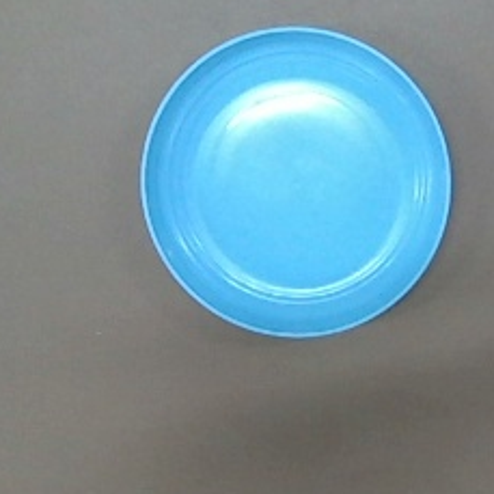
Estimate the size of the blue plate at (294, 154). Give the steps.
Actual size ≈ 19.6 cm
Edge pixels: (296, 29), (296, 335)
Apparent size = 335 − 29 = 306 px
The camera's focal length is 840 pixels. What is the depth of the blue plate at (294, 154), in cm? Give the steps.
Distance from the camera = focal length × actual size ÷ apparent size = 840 × 19.6 ÷ 306 = 53.8 cm
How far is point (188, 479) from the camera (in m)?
0.600
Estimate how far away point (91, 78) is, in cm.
54.5
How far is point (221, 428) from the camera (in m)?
0.592
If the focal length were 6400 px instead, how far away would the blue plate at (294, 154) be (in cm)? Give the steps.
Distance from the camera = focal length × actual size ÷ apparent size = 6400 × 19.6 ÷ 306 = 409.9 cm
